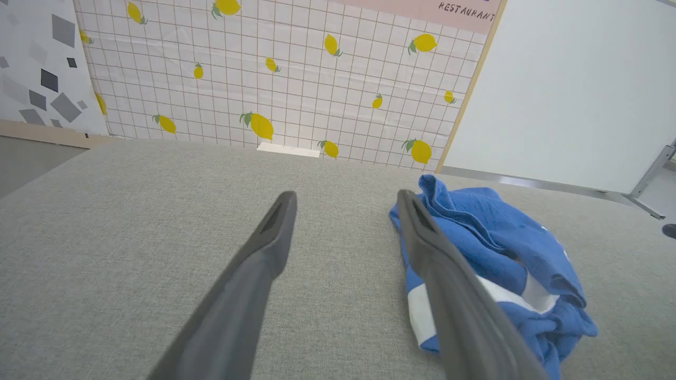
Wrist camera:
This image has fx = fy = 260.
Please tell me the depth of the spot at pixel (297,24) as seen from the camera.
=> About 0.747 m from the camera.
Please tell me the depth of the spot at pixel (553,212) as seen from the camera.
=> About 0.393 m from the camera.
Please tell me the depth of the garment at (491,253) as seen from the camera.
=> About 0.212 m from the camera.
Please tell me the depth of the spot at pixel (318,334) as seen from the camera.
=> About 0.182 m from the camera.
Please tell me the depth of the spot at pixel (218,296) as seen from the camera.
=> About 0.062 m from the camera.
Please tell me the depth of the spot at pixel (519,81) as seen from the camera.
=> About 0.991 m from the camera.
